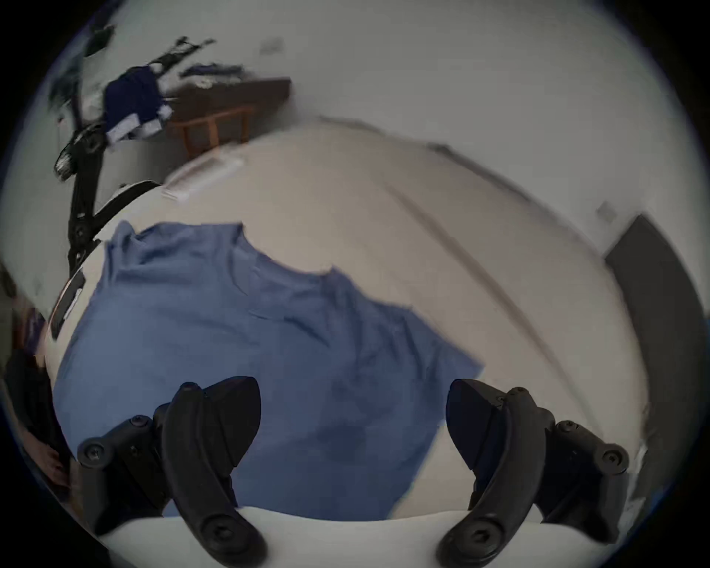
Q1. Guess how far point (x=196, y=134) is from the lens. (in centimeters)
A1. 61.2 cm

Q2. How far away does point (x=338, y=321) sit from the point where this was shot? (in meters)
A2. 0.228 m

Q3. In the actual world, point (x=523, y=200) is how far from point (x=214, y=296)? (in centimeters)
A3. 100.7 cm

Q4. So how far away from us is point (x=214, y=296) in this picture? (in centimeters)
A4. 22.3 cm

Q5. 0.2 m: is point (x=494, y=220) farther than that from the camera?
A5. yes

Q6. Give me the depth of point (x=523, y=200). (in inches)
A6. 24.6 in

